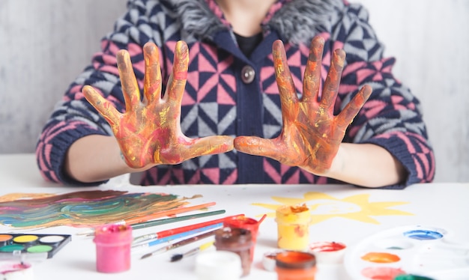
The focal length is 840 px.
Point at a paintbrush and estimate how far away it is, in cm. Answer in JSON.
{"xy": [160, 221], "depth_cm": 91.9}
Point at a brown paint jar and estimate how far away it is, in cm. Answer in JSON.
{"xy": [236, 245], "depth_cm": 76.4}
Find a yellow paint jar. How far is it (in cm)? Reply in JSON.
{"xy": [293, 227], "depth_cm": 82.8}
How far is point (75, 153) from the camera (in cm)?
114.7
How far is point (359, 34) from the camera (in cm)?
131.3
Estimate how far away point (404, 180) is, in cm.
112.4
